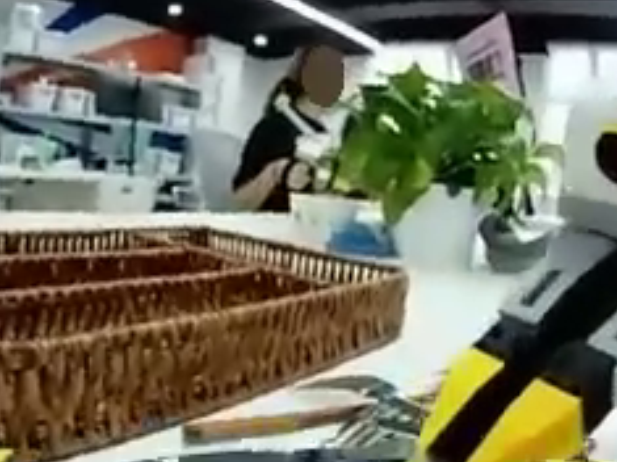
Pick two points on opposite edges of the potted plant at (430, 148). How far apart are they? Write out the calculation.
True size ≈ 27.0 cm
Edge pixels: (368, 86), (491, 209)
Apparent size = √((491 − 368)² + (209 − 86)²) = 174 px
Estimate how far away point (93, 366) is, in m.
0.204
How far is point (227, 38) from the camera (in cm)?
550.8
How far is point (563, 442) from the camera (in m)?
0.149
